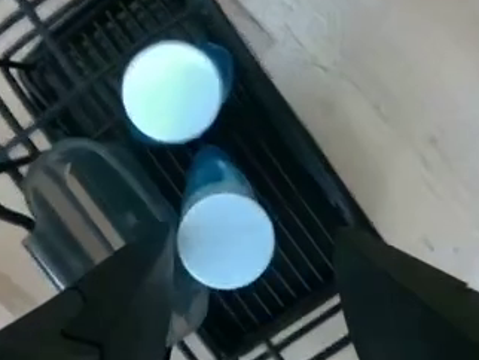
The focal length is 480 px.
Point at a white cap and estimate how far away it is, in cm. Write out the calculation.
Location: (225, 232)
Edges: (226, 194), (226, 289)
Apparent size = 289 - 194 = 95 px
Real size ≈ 2.2 cm
Depth = focal length × real size / apparent size = 480 × 2.2 / 95 = 11.1 cm
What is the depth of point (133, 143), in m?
0.205
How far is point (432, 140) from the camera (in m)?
0.207
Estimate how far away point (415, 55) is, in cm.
20.3
